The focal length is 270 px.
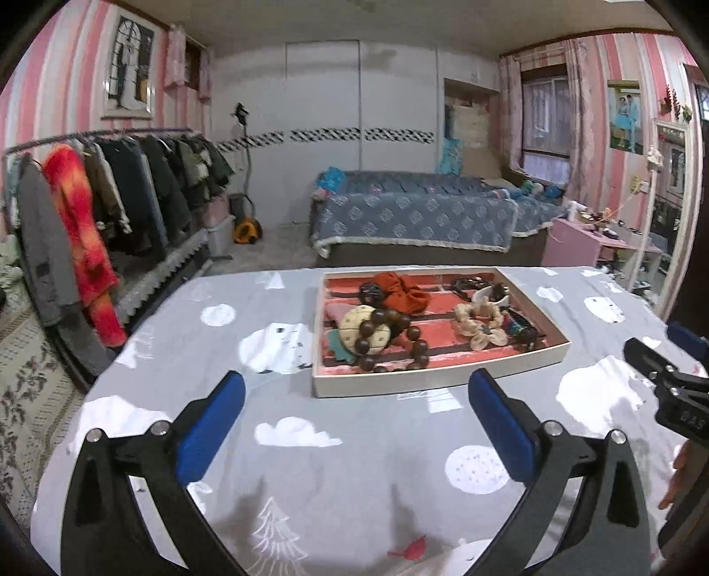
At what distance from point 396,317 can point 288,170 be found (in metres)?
3.384

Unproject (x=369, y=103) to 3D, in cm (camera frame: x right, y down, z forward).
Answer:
(18.0, -234.9, 282.7)

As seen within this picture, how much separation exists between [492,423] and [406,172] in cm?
351.6

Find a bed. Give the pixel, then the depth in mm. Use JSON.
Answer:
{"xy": [422, 217], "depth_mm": 1565}

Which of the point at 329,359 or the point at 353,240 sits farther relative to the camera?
the point at 353,240

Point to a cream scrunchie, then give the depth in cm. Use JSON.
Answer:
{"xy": [481, 324], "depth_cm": 33.5}

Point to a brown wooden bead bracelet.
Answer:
(393, 338)

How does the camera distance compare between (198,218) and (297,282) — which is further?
(198,218)

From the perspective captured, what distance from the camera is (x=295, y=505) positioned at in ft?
0.550

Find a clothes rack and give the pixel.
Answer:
(88, 212)

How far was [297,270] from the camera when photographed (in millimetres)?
545

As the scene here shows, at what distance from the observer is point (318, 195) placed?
2426mm

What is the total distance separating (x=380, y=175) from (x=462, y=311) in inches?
123.27

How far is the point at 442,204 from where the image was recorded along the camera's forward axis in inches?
60.43

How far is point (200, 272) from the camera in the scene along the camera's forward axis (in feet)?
7.157

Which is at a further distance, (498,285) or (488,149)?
(488,149)

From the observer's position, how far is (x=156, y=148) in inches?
47.76

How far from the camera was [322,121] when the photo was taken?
2913 mm

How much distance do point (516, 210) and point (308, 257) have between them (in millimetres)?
1870

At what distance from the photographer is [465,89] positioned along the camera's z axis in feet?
9.404

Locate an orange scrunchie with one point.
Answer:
(403, 290)

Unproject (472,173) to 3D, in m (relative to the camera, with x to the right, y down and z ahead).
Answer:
(1.630, -1.620, 3.286)

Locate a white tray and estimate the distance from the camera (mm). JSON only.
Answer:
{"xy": [424, 382], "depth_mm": 273}
